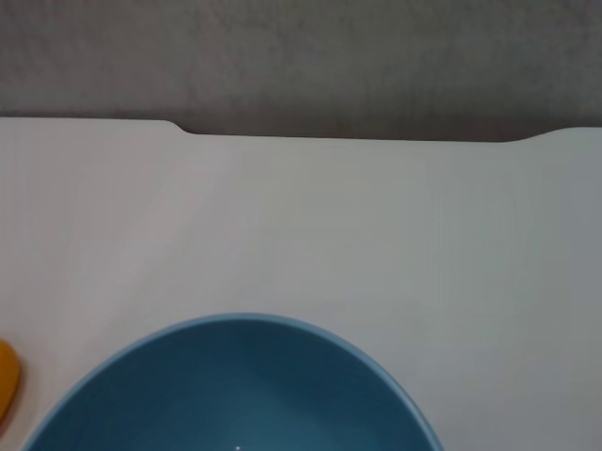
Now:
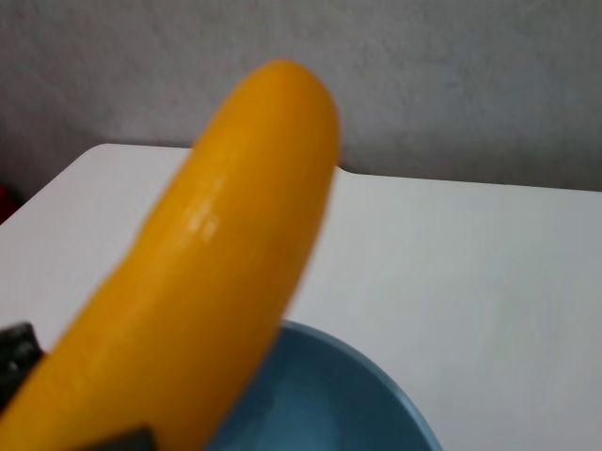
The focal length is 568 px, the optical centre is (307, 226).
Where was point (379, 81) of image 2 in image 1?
[211, 44]
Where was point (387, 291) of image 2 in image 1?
[215, 229]
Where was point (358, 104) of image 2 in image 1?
[196, 68]
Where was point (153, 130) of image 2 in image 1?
out of view
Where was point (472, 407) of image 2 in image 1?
[276, 310]
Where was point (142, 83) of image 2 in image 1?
out of view
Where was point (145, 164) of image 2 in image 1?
out of view
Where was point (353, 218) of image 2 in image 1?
[191, 172]
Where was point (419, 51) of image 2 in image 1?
[242, 15]
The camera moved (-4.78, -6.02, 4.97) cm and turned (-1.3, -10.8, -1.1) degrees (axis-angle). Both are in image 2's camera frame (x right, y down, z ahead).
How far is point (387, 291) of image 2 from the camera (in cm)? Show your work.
Same point in image 1: (215, 229)
Lens distortion: small
Corrected for the turn = (215, 229) rotated by (1.3, 10.8, 1.1) degrees = (323, 215)
Shift in y = 215 - 291 = -76 px
Pixels from centre = 215 - 226 = -11 px
Depth = (focal length · move down - pixels from centre · move ahead) / shift = (568 · (-6.02) - (-11) · 4.97) / (-76) = (-3419.36 - (-54.67)) / (-76) = -3364.69 / (-76) = 44.3 cm
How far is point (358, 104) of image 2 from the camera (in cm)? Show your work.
Same point in image 1: (196, 68)
Lens distortion: small
Corrected for the turn = (196, 68) rotated by (1.3, 10.8, 1.1) degrees = (307, 56)
Shift in x = 307 - 358 = -51 px
Pixels from centre = 307 - 307 = 0 px
Depth = (focal length · move right - pixels from centre · move ahead) / shift = (568 · (-4.78) - 0 · 4.97) / (-51) = (-2715.04 - 0) / (-51) = -2715.04 / (-51) = 53.2 cm
